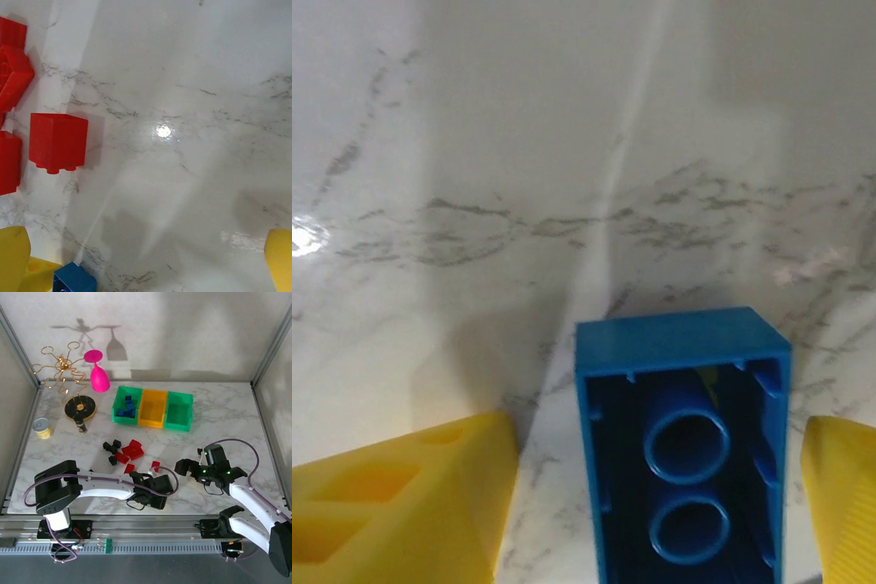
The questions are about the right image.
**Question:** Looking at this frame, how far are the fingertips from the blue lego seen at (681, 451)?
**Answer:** roughly 17 millimetres

